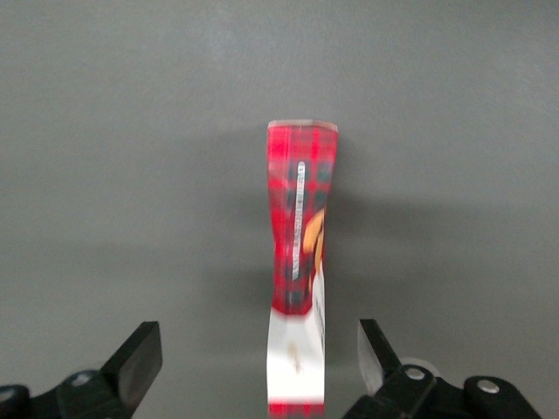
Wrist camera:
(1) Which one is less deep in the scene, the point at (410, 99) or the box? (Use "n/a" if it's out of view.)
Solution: the box
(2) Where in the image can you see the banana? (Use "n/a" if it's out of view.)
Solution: n/a
